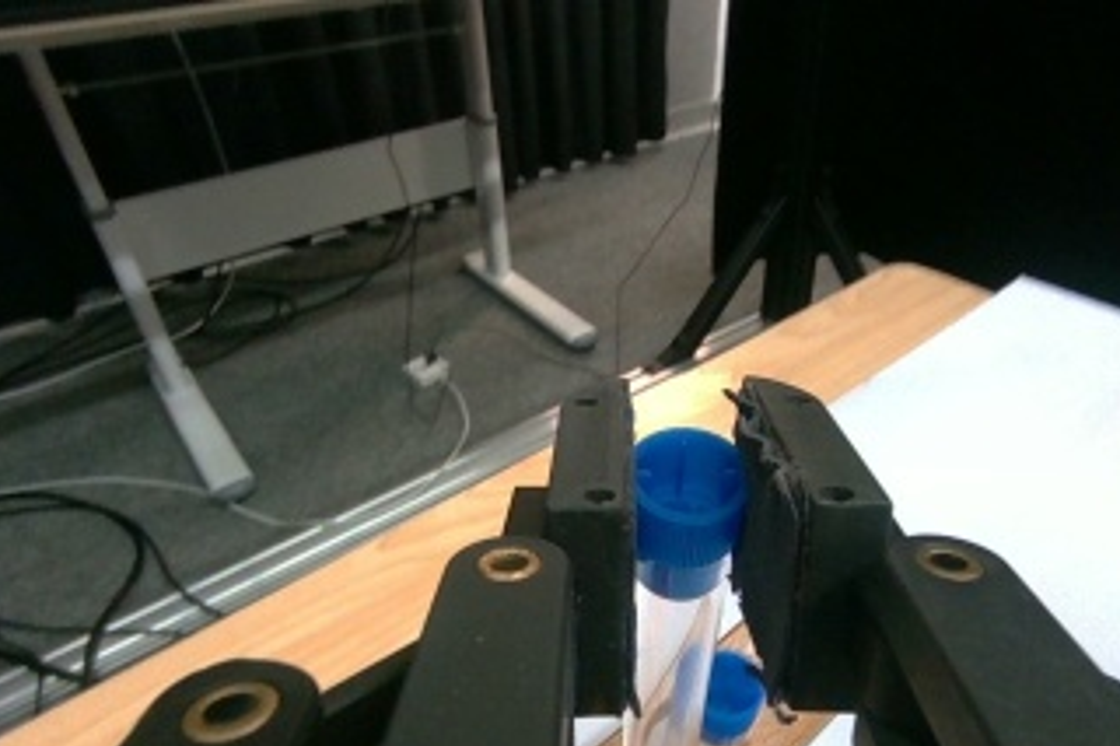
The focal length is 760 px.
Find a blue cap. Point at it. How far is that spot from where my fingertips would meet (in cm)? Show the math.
Where the fingertips would meet: pixel (677, 472), depth ~ 11.4 cm
Blue cap: pixel (687, 460), depth ~ 9.9 cm
Forward = object depth - fingertip depth = 9.9 - 11.4 = -1.5 cm
Right of the fingertips ~ 0.0 cm
Down from the fingertips ~ -0.2 cm
Distance = sqrt(forward**2 + right**2 + down**2) = sqrt((-1.5)**2 + 0.0**2 + (-0.2)**2) = 1.5 cm
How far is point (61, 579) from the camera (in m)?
1.164
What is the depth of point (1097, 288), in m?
1.013
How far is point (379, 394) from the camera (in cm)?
152.7
